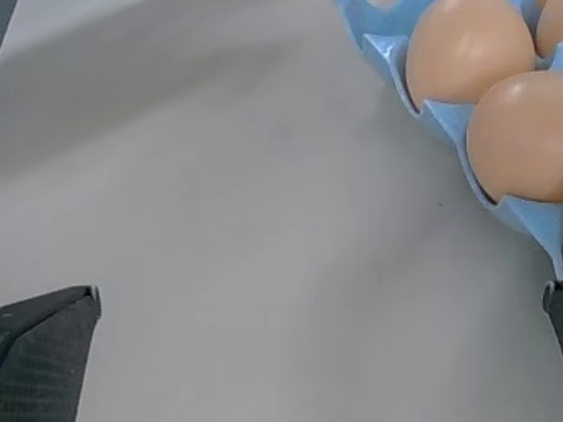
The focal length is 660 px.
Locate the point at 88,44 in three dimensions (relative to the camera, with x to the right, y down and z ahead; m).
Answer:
(-0.091, -0.078, 0.315)

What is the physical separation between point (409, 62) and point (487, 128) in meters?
0.050

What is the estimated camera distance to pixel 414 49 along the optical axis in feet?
0.709

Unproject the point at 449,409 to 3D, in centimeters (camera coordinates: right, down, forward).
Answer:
(4.3, 5.0, 16.2)

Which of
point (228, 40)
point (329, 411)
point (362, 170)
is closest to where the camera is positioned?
point (329, 411)

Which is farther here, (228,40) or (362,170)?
(228,40)

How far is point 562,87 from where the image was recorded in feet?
0.570

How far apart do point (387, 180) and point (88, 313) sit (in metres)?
0.141

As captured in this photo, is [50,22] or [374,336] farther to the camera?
[50,22]

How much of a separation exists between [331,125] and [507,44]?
0.228 ft

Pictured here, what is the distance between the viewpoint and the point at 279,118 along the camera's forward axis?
255mm

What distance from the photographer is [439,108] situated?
203mm

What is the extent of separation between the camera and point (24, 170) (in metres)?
0.257

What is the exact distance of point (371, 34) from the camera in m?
0.248

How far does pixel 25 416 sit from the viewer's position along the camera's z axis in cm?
7.3

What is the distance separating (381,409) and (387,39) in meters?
0.129

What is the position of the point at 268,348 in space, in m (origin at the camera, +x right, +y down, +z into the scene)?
(-0.004, 0.039, 0.184)

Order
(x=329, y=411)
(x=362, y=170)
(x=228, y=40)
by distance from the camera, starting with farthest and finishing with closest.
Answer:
(x=228, y=40), (x=362, y=170), (x=329, y=411)

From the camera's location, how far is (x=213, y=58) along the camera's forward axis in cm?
29.2

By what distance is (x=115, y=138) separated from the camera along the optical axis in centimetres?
26.3

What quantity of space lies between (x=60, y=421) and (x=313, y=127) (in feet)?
0.588

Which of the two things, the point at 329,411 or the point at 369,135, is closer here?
the point at 329,411
